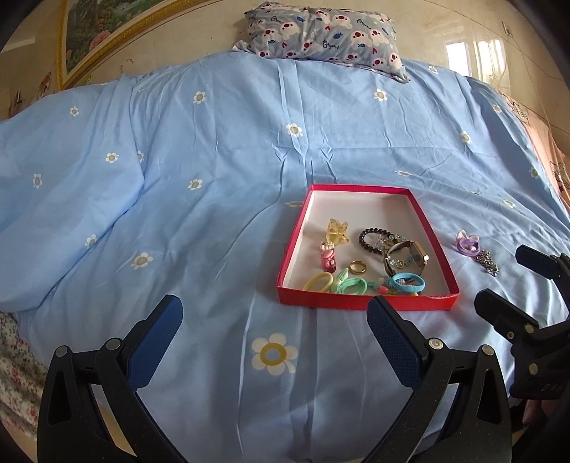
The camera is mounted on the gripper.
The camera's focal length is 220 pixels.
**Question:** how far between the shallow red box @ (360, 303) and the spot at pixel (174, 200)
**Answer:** Straight line: 54.6 cm.

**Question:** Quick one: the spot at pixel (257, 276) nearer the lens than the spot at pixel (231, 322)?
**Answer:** No

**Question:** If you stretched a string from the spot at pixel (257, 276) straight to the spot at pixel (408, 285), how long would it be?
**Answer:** Roughly 18.7 cm in a straight line.

